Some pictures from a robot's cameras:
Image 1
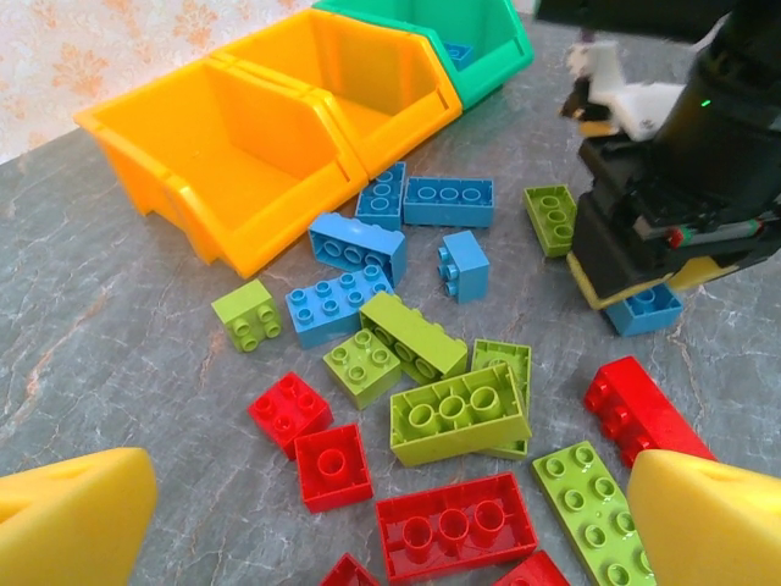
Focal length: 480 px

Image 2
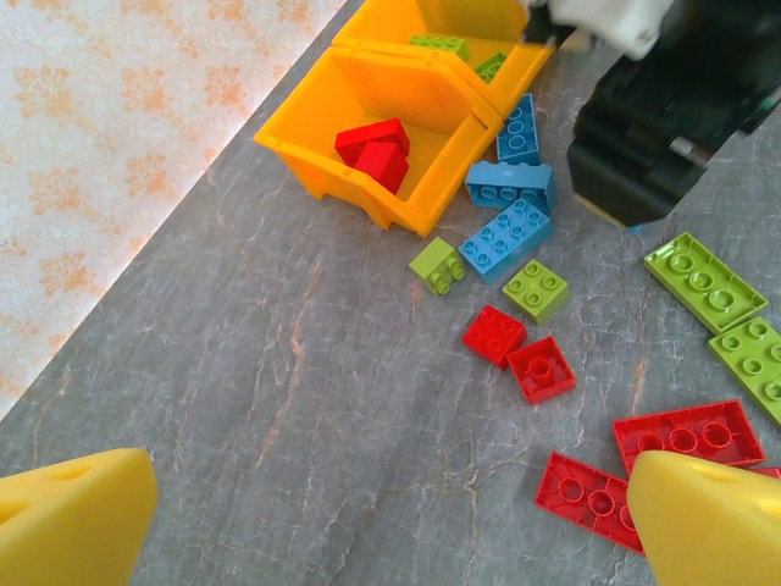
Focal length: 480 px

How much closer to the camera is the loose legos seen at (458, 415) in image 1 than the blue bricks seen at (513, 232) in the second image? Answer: 12.8 cm.
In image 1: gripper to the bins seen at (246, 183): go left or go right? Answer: Left.
